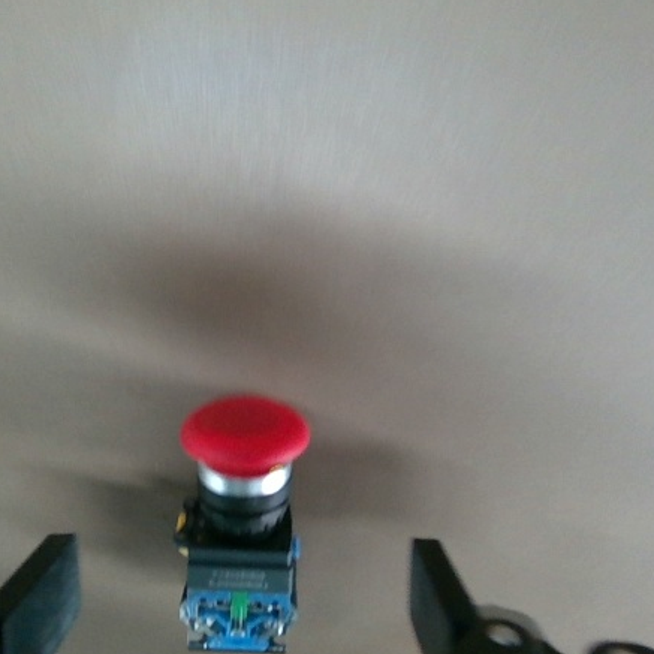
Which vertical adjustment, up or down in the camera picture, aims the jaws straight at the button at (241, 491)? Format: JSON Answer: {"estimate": "up"}
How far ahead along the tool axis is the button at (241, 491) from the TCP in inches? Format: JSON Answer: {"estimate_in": 0.3}
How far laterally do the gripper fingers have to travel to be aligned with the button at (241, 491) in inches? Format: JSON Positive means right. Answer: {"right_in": -0.1}
